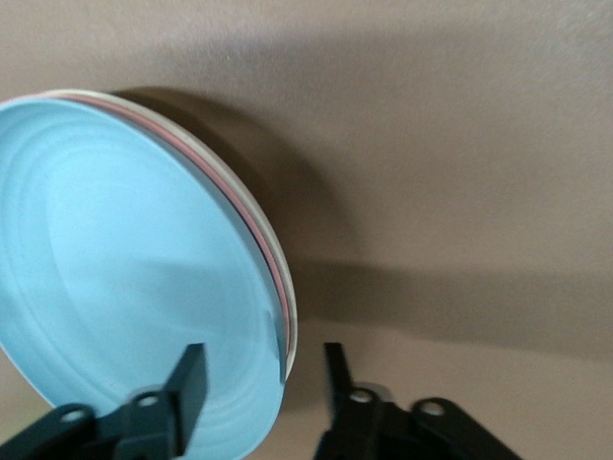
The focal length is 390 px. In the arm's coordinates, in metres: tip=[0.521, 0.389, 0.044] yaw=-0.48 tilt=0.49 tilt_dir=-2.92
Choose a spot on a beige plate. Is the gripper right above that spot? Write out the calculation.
Beige plate: pixel (271, 245)
Going straight down, the gripper lands at: (276, 341)
Offset right in the image ≈ 0.000 m
Offset up in the image ≈ 0.048 m
Image right, in the arm's axes = (cos(yaw), sin(yaw)) = (cos(-0.48), sin(-0.48)) = (0.887, -0.462)
Image up, in the arm's axes = (-sin(yaw), cos(yaw)) = (0.462, 0.887)
Move = offset right × image right + offset up × image up = 0.000 × (0.887, -0.462) + 0.048 × (0.462, 0.887) = (0.022, 0.043) m
New position = tip + move = (0.521, 0.389) + (0.022, 0.043) = (0.543, 0.432) m
Distance to move = √(0.022² + 0.043²) = 0.048 m
Lined up (within 0.02 m)? 0.048 ≥ 0.02, so no
